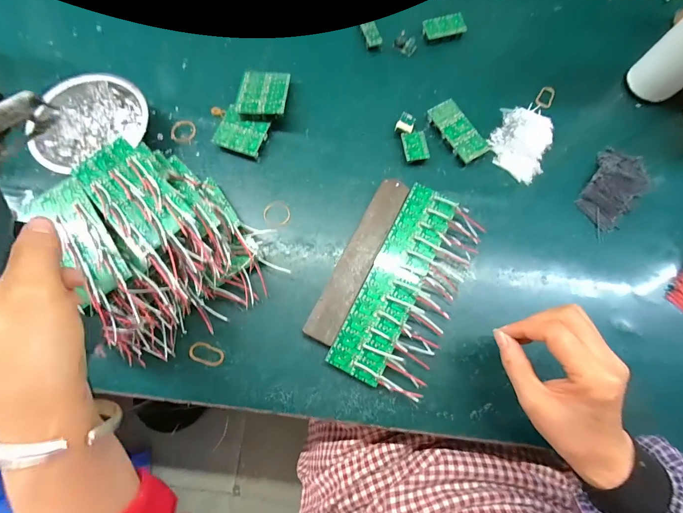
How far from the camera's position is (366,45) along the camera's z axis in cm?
43.8

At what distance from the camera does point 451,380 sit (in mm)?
328

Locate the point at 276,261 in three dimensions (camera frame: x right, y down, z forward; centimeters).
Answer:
(-7.2, 0.5, 36.2)

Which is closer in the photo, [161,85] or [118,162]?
[118,162]

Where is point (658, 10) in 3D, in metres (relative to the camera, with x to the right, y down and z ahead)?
(0.478, -0.369, 0.470)

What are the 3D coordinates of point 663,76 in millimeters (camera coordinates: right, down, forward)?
(413, -231, 399)

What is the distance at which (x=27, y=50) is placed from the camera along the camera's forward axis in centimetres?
44.0

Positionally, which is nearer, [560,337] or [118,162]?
[560,337]

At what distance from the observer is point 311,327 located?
329 mm

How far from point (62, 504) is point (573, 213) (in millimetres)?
523

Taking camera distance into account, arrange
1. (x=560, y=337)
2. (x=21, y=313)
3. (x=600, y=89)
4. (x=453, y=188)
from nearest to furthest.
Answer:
(x=21, y=313), (x=560, y=337), (x=453, y=188), (x=600, y=89)

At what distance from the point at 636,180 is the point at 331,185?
369 millimetres

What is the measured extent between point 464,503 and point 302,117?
48.1 centimetres

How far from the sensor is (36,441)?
17.4 centimetres

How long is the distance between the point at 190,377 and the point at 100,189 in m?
0.196

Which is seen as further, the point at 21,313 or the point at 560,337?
the point at 560,337

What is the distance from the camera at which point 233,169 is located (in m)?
0.397

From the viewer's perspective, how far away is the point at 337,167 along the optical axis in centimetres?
39.7

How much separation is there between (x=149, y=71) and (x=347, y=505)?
23.42 inches

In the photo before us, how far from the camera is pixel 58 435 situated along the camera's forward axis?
179 mm

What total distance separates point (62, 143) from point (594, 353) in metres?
0.572

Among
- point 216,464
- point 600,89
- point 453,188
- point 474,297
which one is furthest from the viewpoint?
point 216,464

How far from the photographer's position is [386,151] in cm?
40.1
